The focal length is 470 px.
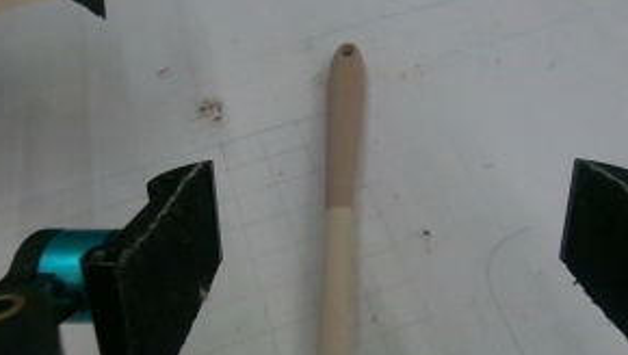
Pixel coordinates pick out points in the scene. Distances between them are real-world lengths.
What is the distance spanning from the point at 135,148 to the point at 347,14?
0.177 m

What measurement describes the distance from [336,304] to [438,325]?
49 millimetres

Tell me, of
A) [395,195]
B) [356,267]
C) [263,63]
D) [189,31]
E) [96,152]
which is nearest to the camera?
[356,267]

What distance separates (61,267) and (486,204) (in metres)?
0.219

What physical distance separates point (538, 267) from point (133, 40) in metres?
0.310

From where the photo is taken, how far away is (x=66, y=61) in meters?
0.346

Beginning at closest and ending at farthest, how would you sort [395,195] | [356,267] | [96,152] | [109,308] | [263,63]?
[109,308], [356,267], [395,195], [96,152], [263,63]

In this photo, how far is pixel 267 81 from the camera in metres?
0.316

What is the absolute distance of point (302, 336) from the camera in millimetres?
222

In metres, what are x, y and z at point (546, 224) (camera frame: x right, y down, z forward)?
(0.121, 0.024, 0.238)

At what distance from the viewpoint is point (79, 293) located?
7.0cm

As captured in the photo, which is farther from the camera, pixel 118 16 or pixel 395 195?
pixel 118 16

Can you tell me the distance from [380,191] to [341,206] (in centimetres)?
3.2

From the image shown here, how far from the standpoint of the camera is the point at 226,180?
0.274 metres

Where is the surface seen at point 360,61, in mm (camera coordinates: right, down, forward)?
(30, -74, 300)

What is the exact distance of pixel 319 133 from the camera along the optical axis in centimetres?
28.7

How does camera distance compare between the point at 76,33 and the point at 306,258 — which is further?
the point at 76,33

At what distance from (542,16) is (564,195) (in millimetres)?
153

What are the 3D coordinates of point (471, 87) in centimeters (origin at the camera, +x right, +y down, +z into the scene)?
(10.1, -5.8, 29.6)

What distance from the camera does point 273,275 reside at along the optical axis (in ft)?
0.783

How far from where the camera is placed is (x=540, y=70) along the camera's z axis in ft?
0.978

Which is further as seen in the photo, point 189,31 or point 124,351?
point 189,31

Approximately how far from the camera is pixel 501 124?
10.90 inches
